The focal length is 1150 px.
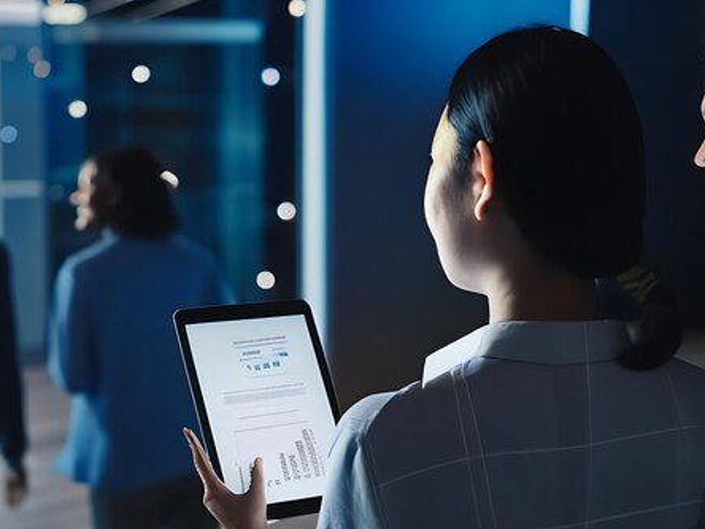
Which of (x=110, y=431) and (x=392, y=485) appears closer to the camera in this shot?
(x=392, y=485)

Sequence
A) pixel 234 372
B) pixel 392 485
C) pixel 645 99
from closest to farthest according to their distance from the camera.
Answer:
pixel 392 485
pixel 234 372
pixel 645 99

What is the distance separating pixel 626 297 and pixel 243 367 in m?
0.45

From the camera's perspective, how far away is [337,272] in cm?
297

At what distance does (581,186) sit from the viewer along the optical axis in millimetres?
896

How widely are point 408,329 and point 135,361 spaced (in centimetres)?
72

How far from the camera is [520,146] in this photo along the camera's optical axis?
0.89 meters

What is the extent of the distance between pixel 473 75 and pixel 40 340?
83.4 inches

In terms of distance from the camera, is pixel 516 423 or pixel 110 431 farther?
pixel 110 431

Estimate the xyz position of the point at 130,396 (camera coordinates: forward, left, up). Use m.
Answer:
(2.83, 0.55, -0.33)

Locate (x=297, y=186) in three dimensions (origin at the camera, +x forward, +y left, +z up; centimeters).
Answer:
(302, 14, 20)

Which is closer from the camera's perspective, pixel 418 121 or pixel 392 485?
pixel 392 485

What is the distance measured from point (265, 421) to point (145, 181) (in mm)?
1709

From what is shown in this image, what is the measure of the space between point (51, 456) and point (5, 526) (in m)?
0.21

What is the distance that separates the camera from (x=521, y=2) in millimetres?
2964

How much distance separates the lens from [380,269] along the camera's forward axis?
3.01m

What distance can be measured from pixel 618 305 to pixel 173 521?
2.10 meters

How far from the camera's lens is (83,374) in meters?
2.81

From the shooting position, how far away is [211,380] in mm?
1244

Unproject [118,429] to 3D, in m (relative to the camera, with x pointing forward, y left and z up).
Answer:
(2.82, 0.58, -0.41)

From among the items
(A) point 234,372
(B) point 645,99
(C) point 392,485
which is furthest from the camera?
(B) point 645,99

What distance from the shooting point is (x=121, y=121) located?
288 centimetres

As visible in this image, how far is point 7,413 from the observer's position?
8.93 ft
